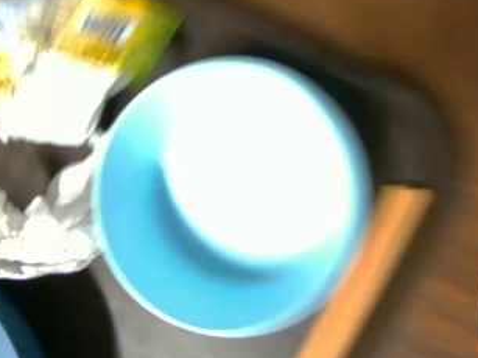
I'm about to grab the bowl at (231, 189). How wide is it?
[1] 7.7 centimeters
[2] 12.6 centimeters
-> [2]
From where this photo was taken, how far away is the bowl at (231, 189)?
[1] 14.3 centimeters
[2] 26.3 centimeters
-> [2]
